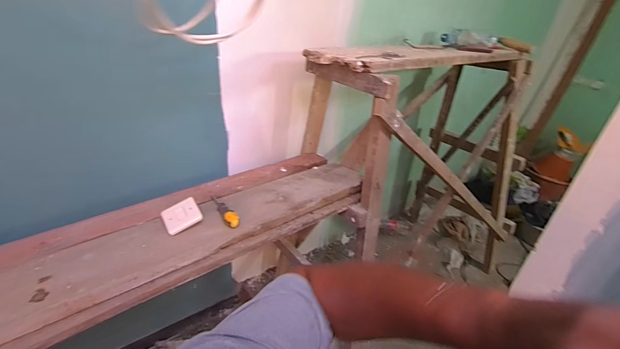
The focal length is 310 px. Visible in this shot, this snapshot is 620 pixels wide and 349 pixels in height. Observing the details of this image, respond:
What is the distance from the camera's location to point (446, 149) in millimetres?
1726

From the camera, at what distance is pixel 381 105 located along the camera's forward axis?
80.3 cm

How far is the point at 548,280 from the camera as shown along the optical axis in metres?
0.382

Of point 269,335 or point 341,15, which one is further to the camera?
point 341,15

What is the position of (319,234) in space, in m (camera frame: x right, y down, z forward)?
(0.054, 0.336, 1.755)

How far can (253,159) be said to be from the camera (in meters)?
1.214

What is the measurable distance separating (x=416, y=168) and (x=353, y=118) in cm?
69.9

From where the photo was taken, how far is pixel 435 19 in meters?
1.429

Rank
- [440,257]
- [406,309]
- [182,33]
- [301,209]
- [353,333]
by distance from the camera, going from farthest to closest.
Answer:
[440,257] > [301,209] > [182,33] > [353,333] > [406,309]

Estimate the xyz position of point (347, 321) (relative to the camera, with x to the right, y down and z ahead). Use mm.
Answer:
(41, 158, 339)

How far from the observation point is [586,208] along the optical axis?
1.099 feet

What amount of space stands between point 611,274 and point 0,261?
1000mm

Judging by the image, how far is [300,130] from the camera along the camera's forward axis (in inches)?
50.01

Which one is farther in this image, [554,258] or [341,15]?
[341,15]

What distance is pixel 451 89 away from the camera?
59.38 inches

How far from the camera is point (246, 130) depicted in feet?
3.760

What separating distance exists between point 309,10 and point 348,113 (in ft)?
1.593

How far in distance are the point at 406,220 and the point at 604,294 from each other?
1.821 meters

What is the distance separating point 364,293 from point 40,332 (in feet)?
1.864

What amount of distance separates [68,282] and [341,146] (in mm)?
1095

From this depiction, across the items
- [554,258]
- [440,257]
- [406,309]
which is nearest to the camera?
[406,309]

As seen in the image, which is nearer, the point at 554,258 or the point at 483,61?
the point at 554,258

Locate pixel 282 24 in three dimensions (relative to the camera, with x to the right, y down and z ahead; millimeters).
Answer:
(-91, -495, 1034)
